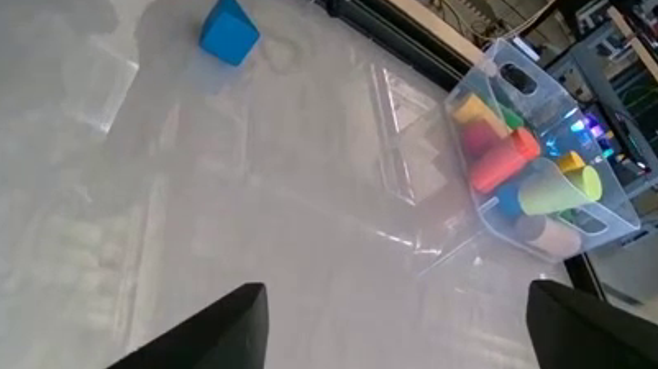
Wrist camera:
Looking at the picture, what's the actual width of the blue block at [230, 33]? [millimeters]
33 millimeters

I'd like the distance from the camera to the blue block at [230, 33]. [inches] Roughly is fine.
13 inches

